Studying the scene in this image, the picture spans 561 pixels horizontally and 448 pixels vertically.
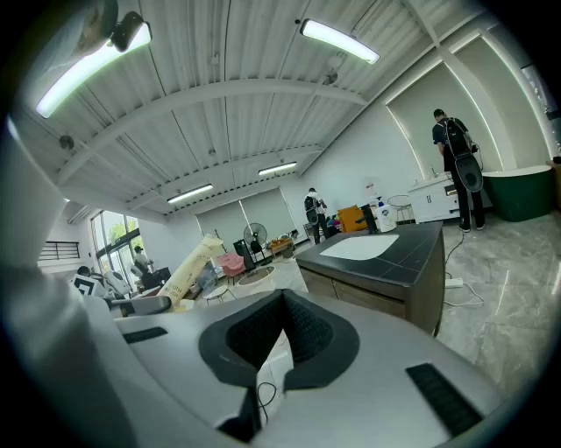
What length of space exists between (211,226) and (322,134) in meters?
4.878

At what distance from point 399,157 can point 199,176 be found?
451.7cm

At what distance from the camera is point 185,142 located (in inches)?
69.52

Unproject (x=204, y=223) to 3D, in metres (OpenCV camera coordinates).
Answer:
(-3.015, -0.056, 4.670)

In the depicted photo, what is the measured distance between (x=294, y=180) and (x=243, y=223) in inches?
112.14

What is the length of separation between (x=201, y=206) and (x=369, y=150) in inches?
223.99

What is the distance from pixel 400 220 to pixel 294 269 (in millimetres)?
2710

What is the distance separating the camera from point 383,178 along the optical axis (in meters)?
2.550

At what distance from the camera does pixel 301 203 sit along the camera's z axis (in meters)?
5.580

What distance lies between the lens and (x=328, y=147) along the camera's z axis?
3704 millimetres

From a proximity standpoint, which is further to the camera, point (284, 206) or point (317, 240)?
point (284, 206)

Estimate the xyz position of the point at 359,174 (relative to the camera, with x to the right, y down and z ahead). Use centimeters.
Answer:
(204.5, -134.5, 310.0)

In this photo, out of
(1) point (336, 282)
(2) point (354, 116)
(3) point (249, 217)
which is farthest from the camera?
(3) point (249, 217)

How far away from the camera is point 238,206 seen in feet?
16.555

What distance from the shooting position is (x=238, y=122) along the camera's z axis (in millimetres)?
1904

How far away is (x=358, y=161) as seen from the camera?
2973 mm

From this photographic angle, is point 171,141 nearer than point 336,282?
No

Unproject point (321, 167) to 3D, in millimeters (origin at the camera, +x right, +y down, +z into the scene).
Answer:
(1337, -2006, 4291)

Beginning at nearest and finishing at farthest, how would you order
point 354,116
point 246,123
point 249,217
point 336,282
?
1. point 336,282
2. point 246,123
3. point 354,116
4. point 249,217

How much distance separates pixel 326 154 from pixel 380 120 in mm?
1980

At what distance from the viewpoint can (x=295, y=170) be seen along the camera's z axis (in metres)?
5.338

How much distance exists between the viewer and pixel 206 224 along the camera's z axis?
4.686 metres

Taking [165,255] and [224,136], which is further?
[165,255]
